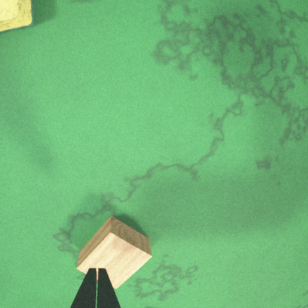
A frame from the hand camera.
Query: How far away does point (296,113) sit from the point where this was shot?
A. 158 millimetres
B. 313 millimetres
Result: A
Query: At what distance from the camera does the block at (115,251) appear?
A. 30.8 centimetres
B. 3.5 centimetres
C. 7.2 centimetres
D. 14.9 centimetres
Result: D
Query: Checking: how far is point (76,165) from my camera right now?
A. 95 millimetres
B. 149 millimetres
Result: B
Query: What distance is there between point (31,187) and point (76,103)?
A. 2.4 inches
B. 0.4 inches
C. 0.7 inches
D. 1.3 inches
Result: A
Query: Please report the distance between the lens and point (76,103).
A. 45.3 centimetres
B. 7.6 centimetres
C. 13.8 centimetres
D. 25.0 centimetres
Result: C
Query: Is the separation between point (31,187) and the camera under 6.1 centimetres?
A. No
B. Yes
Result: A
